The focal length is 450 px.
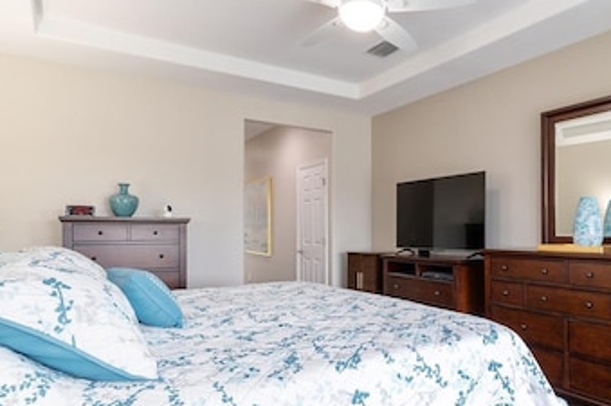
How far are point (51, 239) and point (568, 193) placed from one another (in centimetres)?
430

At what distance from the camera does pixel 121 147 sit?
452 cm

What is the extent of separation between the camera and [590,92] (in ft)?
10.2

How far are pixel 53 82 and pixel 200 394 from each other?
156 inches

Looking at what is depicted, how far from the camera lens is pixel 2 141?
4180 millimetres

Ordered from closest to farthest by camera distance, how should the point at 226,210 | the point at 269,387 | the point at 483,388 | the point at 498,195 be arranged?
the point at 269,387
the point at 483,388
the point at 498,195
the point at 226,210

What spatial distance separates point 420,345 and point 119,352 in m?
0.91

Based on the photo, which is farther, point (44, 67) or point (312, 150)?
point (312, 150)

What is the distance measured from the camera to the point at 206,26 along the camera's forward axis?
12.5 ft

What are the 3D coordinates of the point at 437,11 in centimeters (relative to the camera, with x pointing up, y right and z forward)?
(141, 100, 332)

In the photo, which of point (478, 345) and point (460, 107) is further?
point (460, 107)

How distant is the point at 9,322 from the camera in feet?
3.70

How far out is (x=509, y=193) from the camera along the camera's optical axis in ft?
12.4

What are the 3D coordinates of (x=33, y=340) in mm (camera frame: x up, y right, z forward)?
(-328, -621, 1156)

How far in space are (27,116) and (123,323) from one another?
356 centimetres

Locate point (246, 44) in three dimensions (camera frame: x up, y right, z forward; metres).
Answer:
(1.34, -0.46, 4.11)

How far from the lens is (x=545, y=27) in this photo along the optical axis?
307 cm

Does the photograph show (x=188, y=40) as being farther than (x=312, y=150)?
No

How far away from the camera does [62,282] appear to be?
131 cm

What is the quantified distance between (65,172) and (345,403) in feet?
12.5

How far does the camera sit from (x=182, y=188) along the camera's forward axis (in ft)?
15.4

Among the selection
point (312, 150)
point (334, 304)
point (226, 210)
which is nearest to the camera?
point (334, 304)

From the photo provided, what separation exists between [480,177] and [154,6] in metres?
2.89
